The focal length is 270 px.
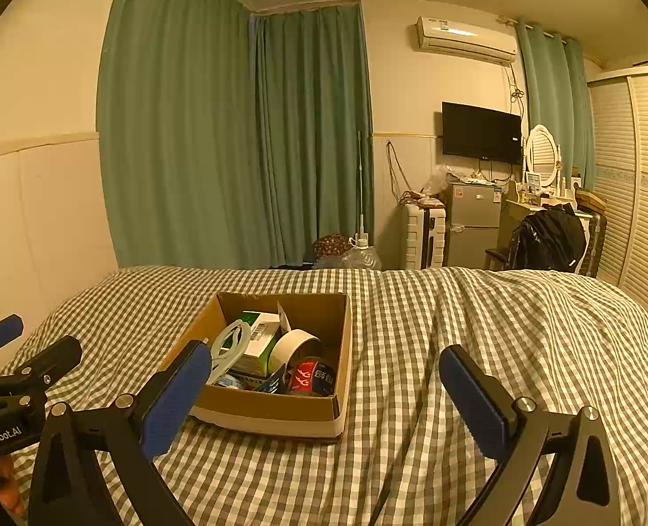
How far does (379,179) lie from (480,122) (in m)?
0.99

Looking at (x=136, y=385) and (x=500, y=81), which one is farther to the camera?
(x=500, y=81)

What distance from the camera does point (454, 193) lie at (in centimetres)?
165.1

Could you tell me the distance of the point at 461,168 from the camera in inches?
75.16

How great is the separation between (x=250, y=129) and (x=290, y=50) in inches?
33.56

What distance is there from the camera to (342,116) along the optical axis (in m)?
2.02

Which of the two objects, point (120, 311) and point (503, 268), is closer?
point (120, 311)

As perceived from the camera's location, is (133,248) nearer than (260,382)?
No

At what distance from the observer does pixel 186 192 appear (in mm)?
1214

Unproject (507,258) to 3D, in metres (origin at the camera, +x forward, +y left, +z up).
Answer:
(1.167, -0.931, 0.023)

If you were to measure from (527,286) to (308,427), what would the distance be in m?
0.45

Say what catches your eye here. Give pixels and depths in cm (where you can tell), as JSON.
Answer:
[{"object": "red can", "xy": [314, 378], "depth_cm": 31.5}, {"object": "open cardboard box", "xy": [282, 407], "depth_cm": 24.7}, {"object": "pale green folding hanger", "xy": [234, 344]}]

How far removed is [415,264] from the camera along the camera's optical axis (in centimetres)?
182.4

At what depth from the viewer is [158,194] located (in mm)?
1029

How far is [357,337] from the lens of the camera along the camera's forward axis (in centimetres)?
45.7

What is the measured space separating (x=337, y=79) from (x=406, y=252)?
60.00 inches

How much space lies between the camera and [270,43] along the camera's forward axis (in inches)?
72.08

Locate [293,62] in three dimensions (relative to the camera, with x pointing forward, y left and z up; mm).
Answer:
(1899, 267, 1729)
